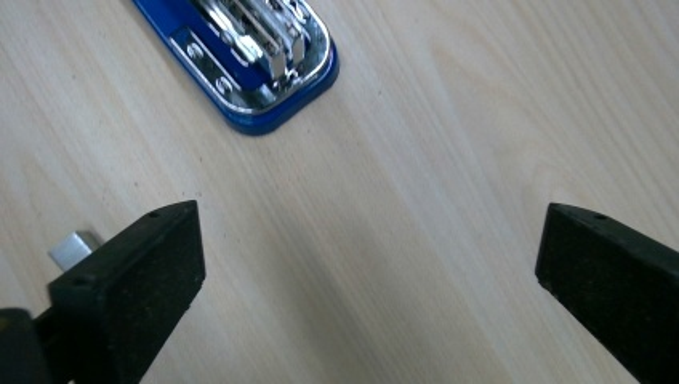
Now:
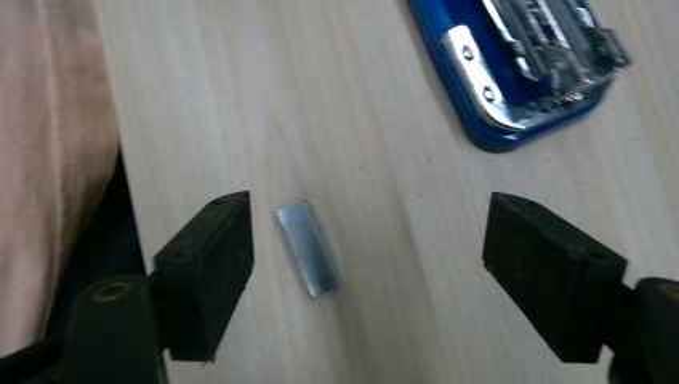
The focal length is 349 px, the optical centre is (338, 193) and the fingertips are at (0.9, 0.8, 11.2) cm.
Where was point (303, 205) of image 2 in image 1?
[74, 237]
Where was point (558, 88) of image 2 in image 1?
[271, 69]
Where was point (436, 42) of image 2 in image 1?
[171, 47]
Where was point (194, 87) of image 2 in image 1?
out of view
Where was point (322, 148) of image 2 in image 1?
[90, 174]
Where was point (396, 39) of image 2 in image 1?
[140, 51]
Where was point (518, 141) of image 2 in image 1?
[272, 121]
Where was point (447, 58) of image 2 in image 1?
[185, 60]
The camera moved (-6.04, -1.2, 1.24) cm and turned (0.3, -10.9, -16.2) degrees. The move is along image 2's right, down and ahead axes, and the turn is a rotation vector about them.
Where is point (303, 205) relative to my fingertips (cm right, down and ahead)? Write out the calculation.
In image 1: (74, 237)
Lens distortion: small
Corrected for the turn = (74, 237) rotated by (-0.3, 10.9, 16.2) degrees = (164, 175)
Parallax in x = 164 - 303 = -139 px
Pixels from centre = 164 - 338 = -174 px
Depth = (focal length * move right - pixels from centre * move ahead) / parallax = (349 * (-6.04) - (-174) * 1.24) / (-139) = (-2107.96 - (-215.76)) / (-139) = -1892.2 / (-139) = 13.6 cm
Right of the camera = (x - centre x) * depth / focal length = (303 - 338) * 13.6 / 349 = -1.4 cm
Down from the camera = (y - centre y) * depth / focal length = (205 - 193) * 13.6 / 349 = 0.5 cm
Offset = (right, down, depth) - fingertips = (-1.4, 0.5, 13.6) - (0.9, 0.8, 11.2) = (-2.3, -0.3, 2.4) cm
If I closed now, would that point be between the fingertips? no
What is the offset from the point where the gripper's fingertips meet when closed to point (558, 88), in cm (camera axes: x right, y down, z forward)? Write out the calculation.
In image 1: (271, 69)
Lens distortion: small
Corrected for the turn = (271, 69) rotated by (-0.3, 10.9, 16.2) degrees = (374, 68)
Parallax in x = 374 - 558 = -184 px
Pixels from centre = 374 - 338 = 36 px
Depth = (focal length * move right - pixels from centre * move ahead) / parallax = (349 * (-6.04) - 36 * 1.24) / (-184) = (-2107.96 - 44.64) / (-184) = -2152.6 / (-184) = 11.7 cm
Right of the camera = (x - centre x) * depth / focal length = (558 - 338) * 11.7 / 349 = 7.4 cm
Down from the camera = (y - centre y) * depth / focal length = (88 - 193) * 11.7 / 349 = -3.5 cm
Offset = (right, down, depth) - fingertips = (7.4, -3.5, 11.7) - (0.9, 0.8, 11.2) = (6.5, -4.3, 0.5) cm
If I closed now, would that point be between the fingertips? no
